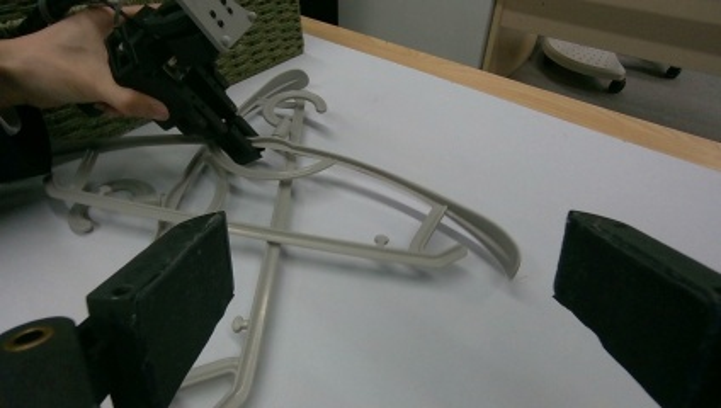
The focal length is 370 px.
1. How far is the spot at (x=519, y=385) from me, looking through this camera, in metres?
0.209
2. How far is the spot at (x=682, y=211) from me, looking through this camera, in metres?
0.299
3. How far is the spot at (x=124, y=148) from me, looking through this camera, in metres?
0.373
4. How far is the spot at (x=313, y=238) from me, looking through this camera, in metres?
0.270
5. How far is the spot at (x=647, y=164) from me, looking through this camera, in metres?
0.342
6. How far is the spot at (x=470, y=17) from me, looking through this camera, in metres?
1.385
